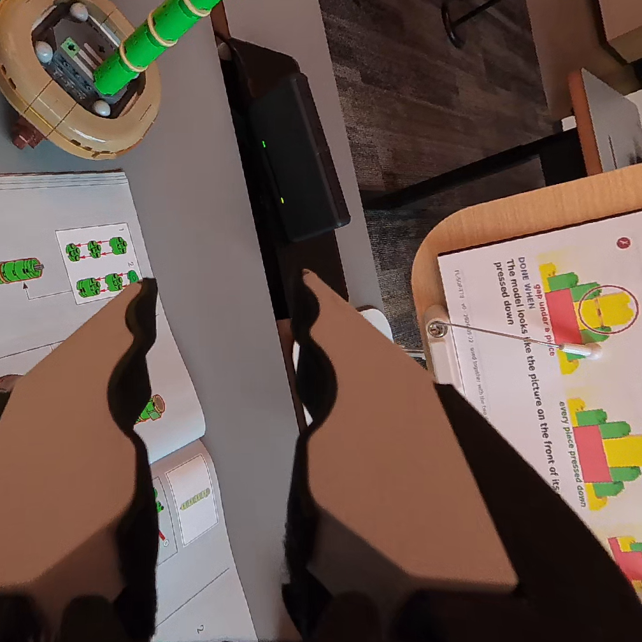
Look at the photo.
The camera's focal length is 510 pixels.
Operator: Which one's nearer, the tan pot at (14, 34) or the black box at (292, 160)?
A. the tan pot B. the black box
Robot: A. the tan pot
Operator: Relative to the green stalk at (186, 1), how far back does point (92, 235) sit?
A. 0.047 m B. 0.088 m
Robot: B. 0.088 m
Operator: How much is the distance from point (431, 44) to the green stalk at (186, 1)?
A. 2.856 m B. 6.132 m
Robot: A. 2.856 m
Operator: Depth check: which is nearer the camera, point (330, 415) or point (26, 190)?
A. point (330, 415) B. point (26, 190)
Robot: A. point (330, 415)
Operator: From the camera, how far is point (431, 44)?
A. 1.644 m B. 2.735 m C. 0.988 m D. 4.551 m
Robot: B. 2.735 m
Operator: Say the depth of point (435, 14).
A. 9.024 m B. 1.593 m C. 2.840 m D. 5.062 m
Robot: C. 2.840 m
